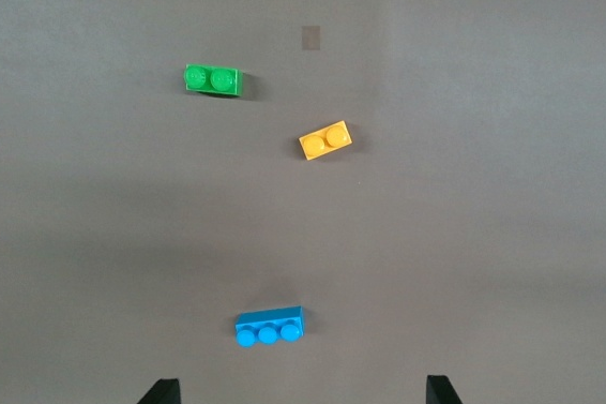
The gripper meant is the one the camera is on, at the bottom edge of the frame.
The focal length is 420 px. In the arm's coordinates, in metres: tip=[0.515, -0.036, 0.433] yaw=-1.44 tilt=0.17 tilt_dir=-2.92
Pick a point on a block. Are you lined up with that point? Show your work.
Block: pixel (332, 137)
Spot straight below the gripper: (319, 190)
Offset right in the picture ≈ 0.019 m
Offset up in the picture ≈ 0.076 m
Picture right, in the arm's axes = (cos(yaw), sin(yaw)) = (cos(-1.44), sin(-1.44)) = (0.130, -0.991)
Picture up, in the arm's axes = (-sin(yaw), cos(yaw)) = (0.991, 0.130)
Move = offset right × picture right + offset up × picture up = 0.019 × (0.130, -0.991) + 0.076 × (0.991, 0.130) = (0.078, -0.009) m
Target = tip + move = (0.515, -0.036) + (0.078, -0.009) = (0.593, -0.045) m
Length of the move = √(0.078² + (-0.009)²) = 0.079 m
Lined up (within 0.02 m)? 0.079 ≥ 0.02, so no
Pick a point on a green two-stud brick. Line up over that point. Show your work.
Green two-stud brick: pixel (203, 78)
Spot straight below the gripper: (319, 190)
Offset right in the picture ≈ -0.136 m
Offset up in the picture ≈ 0.150 m
Picture right, in the arm's axes = (cos(yaw), sin(yaw)) = (cos(-1.44), sin(-1.44)) = (0.130, -0.991)
Picture up, in the arm's axes = (-sin(yaw), cos(yaw)) = (0.991, 0.130)
Move = offset right × picture right + offset up × picture up = -0.136 × (0.130, -0.991) + 0.150 × (0.991, 0.130) = (0.131, 0.154) m
Target = tip + move = (0.515, -0.036) + (0.131, 0.154) = (0.646, 0.118) m
Length of the move = √(0.131² + 0.154²) = 0.202 m
Lined up to begin with (within 0.02 m)? 0.202 ≥ 0.02, so no
